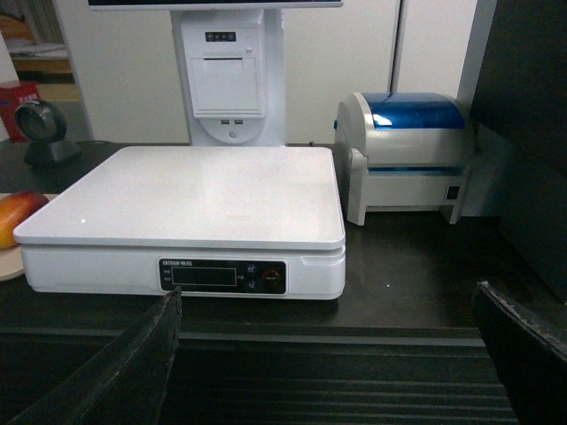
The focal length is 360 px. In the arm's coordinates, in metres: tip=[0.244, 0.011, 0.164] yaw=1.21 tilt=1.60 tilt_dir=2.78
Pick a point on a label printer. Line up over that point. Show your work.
Label printer: at (412, 155)
Going straight down, the gripper lands: below the picture
Gap right in the picture ≈ 0.148 m
Gap up in the picture ≈ 0.398 m
Picture right, in the arm's axes = (cos(yaw), sin(yaw)) = (cos(1.21), sin(1.21)) = (0.353, 0.936)
Picture up, in the arm's axes = (-sin(yaw), cos(yaw)) = (-0.936, 0.353)
Move = gap right * picture right + gap up * picture up = 0.148 * (0.353, 0.936) + 0.398 * (-0.936, 0.353) = (-0.320, 0.279) m
New position = tip + move = (0.244, 0.011) + (-0.320, 0.279) = (-0.076, 0.290) m
Length of the move = sqrt((-0.320)^2 + 0.279^2) = 0.425 m
Lined up already (within 0.02 m)? 0.425 >= 0.02, so no
